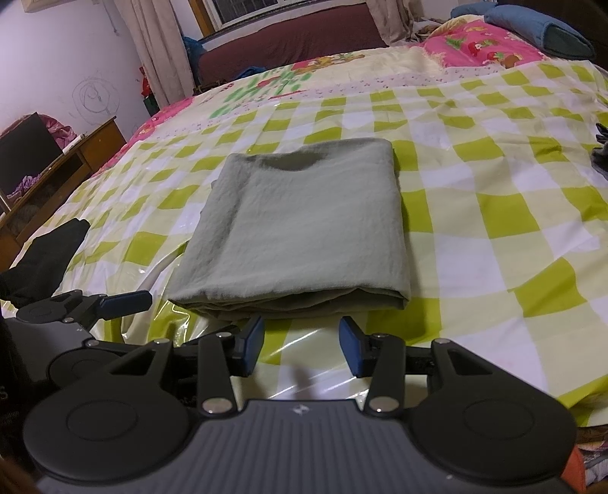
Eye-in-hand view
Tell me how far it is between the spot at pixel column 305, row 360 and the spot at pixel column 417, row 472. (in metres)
0.154 m
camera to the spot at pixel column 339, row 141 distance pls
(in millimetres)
314 mm
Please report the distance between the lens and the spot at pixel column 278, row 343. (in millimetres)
197 mm
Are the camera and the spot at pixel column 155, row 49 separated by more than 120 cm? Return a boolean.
true
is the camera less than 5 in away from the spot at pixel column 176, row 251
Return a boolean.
false
